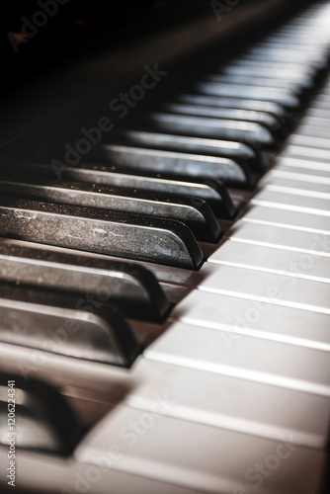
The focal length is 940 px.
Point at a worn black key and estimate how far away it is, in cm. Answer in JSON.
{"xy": [139, 185], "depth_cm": 34.2}
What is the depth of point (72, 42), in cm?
37.2
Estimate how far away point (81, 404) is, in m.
0.248
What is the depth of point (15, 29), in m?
0.333
